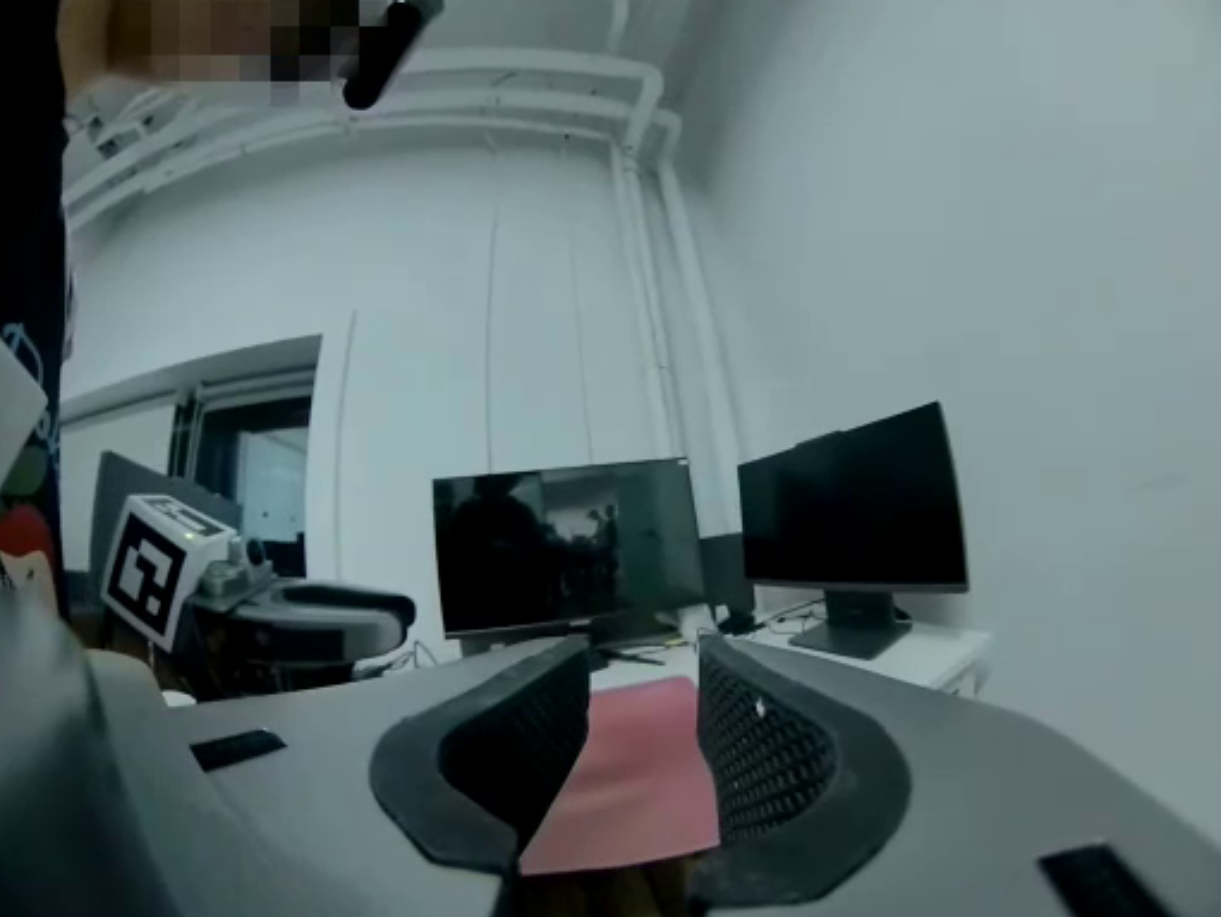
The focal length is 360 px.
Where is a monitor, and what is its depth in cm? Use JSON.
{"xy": [573, 544], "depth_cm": 80.8}
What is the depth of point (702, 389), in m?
1.25
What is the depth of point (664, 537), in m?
0.85
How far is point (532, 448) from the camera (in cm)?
107.6
